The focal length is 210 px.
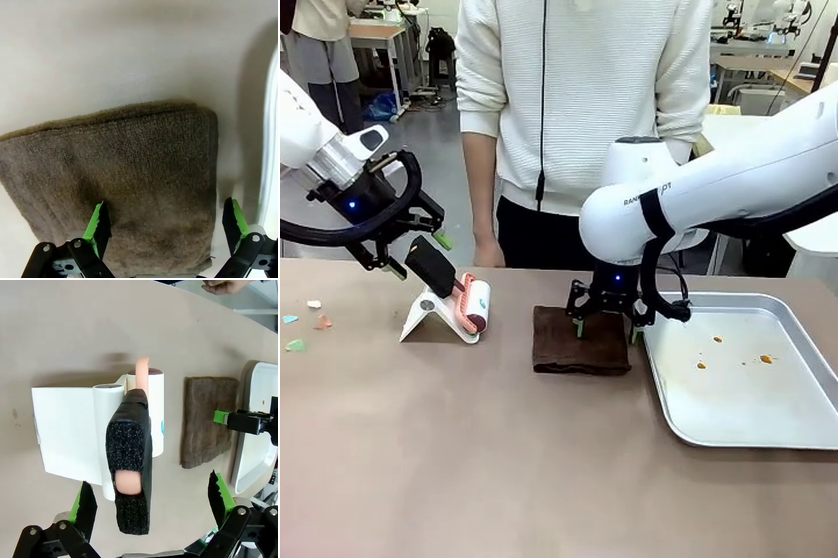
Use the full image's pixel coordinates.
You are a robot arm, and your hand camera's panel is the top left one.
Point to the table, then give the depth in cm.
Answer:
(87, 52), 11.2 cm

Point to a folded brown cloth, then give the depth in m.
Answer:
(110, 168), 0.129 m

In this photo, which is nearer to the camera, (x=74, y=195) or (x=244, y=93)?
(x=244, y=93)

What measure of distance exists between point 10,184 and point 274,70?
20.3 centimetres

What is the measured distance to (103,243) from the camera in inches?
4.21

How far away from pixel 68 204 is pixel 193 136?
0.10m

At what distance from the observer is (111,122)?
11.7cm

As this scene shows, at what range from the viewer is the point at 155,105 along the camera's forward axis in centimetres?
11.8

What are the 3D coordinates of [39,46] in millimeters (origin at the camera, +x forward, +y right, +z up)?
(112, -61, 58)

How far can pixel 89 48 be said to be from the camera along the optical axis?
0.11 metres

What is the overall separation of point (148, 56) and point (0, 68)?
0.10 meters

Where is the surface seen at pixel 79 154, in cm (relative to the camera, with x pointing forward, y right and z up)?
(12.8, -3.7, -1.0)

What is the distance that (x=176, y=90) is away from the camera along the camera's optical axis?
11.6 centimetres

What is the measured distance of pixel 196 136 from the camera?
11.6 centimetres

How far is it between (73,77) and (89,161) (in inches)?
2.06

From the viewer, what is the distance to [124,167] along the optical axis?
128mm

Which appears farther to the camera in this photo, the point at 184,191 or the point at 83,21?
the point at 184,191

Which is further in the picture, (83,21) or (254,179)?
(254,179)

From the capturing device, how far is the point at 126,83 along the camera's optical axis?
11.7 cm

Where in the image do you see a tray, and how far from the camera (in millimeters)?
[272,116], 113 millimeters
